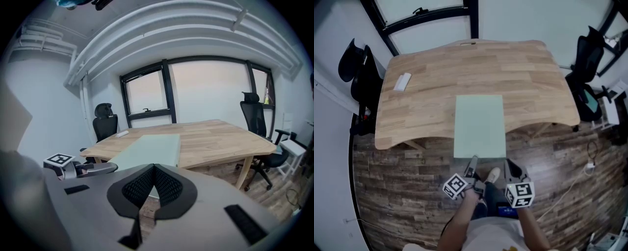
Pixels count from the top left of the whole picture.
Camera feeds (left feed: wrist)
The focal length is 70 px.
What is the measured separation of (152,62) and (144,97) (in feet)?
2.047

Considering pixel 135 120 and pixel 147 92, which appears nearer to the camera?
pixel 147 92

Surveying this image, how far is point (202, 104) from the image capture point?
102.1 cm

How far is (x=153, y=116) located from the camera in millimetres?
1255

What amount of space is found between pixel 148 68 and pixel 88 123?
1.519 metres

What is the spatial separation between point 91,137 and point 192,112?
1.978 metres

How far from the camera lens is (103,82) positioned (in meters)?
1.073

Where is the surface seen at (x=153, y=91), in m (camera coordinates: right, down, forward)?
(-0.047, -0.610, 1.169)

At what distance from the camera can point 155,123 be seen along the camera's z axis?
1290 mm

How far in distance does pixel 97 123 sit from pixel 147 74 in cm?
107.6

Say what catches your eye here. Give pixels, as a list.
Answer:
- board (147, 147)

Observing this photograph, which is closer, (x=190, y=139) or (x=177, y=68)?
(x=190, y=139)

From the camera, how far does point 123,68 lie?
3.296ft

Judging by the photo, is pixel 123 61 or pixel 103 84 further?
pixel 103 84

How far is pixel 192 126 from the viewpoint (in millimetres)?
674

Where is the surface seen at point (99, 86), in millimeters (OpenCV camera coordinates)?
(-1108, -792, 1121)

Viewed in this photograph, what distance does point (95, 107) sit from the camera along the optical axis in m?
1.264

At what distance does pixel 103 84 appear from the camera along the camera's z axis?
1.091 metres
